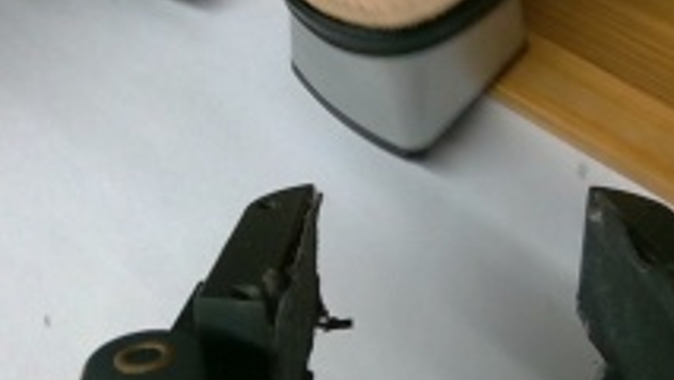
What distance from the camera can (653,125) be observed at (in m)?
0.180

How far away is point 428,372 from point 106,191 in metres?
0.112

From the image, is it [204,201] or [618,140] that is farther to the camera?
[204,201]

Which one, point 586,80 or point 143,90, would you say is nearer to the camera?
point 586,80

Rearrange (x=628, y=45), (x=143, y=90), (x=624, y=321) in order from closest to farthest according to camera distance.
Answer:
1. (x=624, y=321)
2. (x=628, y=45)
3. (x=143, y=90)

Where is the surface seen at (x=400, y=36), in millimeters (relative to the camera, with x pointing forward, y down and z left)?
(144, -32, -14)

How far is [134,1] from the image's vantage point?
9.38 inches

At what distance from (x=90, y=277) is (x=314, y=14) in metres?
0.110

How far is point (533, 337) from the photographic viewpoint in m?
0.177

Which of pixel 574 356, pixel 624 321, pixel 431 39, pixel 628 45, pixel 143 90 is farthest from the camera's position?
pixel 143 90

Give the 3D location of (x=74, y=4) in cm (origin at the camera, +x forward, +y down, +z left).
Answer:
(24.3, -6.3, 8.9)

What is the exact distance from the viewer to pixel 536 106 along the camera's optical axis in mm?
188

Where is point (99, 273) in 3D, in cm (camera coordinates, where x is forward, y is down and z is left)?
(20.7, 2.5, 6.9)

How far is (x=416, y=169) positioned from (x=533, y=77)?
42 millimetres

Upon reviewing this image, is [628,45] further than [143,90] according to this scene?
No

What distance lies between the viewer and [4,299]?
0.211 metres

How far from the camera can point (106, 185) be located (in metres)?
0.217

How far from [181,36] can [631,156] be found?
0.475ft

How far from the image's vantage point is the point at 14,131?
23.0 centimetres

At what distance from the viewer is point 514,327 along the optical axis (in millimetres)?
178

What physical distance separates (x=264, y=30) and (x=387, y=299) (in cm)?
9.6

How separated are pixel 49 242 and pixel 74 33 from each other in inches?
2.87

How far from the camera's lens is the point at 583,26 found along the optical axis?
19.7cm
